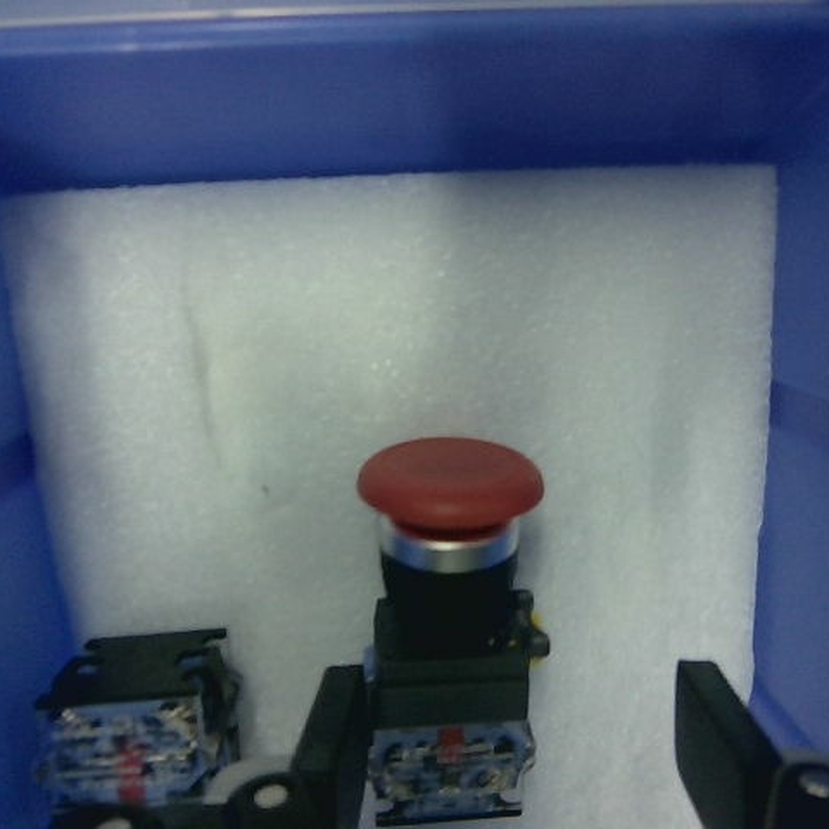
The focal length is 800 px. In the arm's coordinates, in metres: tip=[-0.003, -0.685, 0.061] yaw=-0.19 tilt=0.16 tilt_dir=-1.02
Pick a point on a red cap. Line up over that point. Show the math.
Red cap: pixel (441, 484)
Where the gripper would land: (511, 687)
Gap right in the picture ≈ -0.014 m
Gap up in the picture ≈ 0.040 m
Picture right, in the arm's axes = (cos(yaw), sin(yaw)) = (cos(-0.19), sin(-0.19)) = (0.982, -0.189)
Picture up, in the arm's axes = (-sin(yaw), cos(yaw)) = (0.189, 0.982)
Move = gap right × picture right + gap up × picture up = -0.014 × (0.982, -0.189) + 0.040 × (0.189, 0.982) = (-0.006, 0.042) m
New position = tip + move = (-0.003, -0.685) + (-0.006, 0.042) = (-0.009, -0.643) m
Length of the move = √((-0.006)² + 0.042²) = 0.042 m
Lined up to begin with (within 0.02 m)? 0.042 ≥ 0.02, so no
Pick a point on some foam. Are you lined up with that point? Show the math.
Foam: pixel (230, 341)
Where the gripper would land: (511, 687)
Gap right in the picture ≈ -0.060 m
Gap up in the picture ≈ 0.068 m
Picture right, in the arm's axes = (cos(yaw), sin(yaw)) = (cos(-0.19), sin(-0.19)) = (0.982, -0.189)
Picture up, in the arm's axes = (-sin(yaw), cos(yaw)) = (0.189, 0.982)
Move = gap right × picture right + gap up × picture up = -0.060 × (0.982, -0.189) + 0.068 × (0.189, 0.982) = (-0.046, 0.078) m
New position = tip + move = (-0.003, -0.685) + (-0.046, 0.078) = (-0.049, -0.607) m
Length of the move = √((-0.046)² + 0.078²) = 0.091 m
Lined up (within 0.02 m)? 0.091 ≥ 0.02, so no
